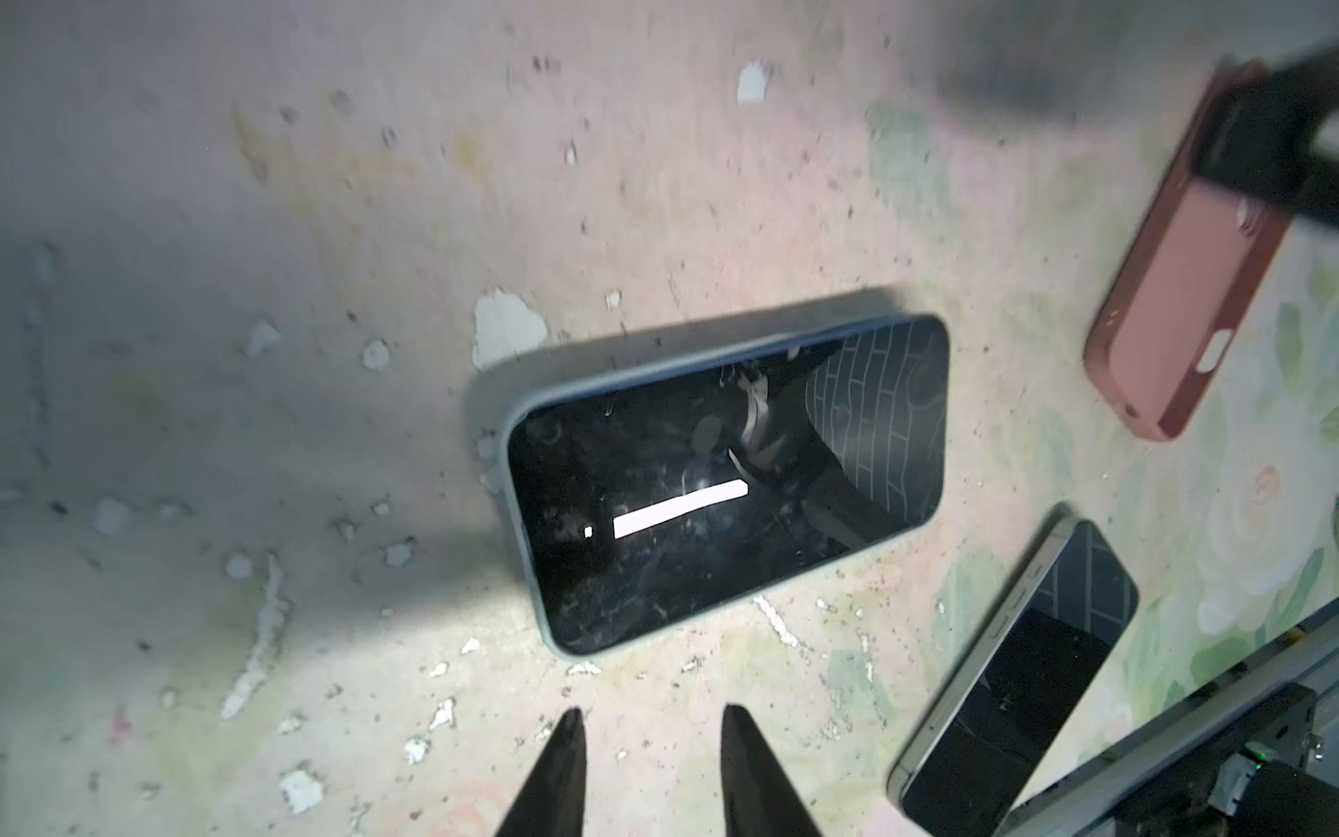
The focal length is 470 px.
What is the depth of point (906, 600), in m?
0.19
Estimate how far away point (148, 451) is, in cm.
10.4
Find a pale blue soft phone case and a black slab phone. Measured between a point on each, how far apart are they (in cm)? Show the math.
Pale blue soft phone case: at (653, 370), depth: about 12.5 cm
Black slab phone: at (724, 478), depth: about 13.7 cm
Difference across the image: about 3.5 cm
Depth difference = 13.7 - 12.5 = 1.2 cm
Straight-line distance = sqrt(difference across the image^2 + depth difference^2) = sqrt(3.5^2 + 1.2^2) = 3.7 cm
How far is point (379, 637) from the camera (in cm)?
12.4
